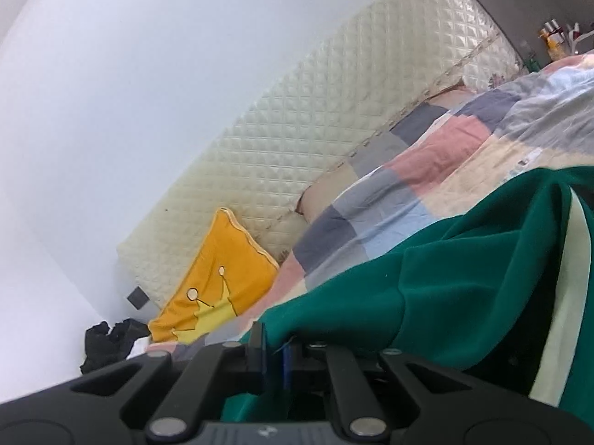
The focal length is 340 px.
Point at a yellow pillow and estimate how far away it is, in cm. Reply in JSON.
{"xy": [208, 275], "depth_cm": 118.5}
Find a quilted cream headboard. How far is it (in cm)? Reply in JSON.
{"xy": [311, 124], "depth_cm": 108.6}
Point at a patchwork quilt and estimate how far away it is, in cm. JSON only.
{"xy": [424, 156], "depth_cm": 71.4}
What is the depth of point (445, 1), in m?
0.826
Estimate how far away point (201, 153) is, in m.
1.223
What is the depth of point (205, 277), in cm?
119.1
